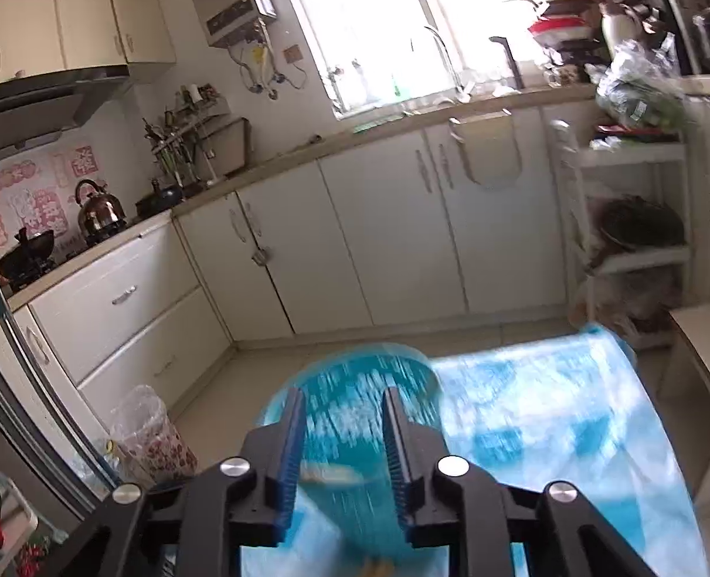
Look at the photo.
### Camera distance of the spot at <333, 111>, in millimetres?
1585 millimetres

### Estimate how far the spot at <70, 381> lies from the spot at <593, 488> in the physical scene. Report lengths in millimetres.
1348 millimetres

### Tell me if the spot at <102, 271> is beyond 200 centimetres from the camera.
no

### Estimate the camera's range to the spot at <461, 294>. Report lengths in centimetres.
123.0 centimetres

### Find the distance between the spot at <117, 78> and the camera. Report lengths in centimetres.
120.9 centimetres

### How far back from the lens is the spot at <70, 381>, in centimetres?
89.7 centimetres

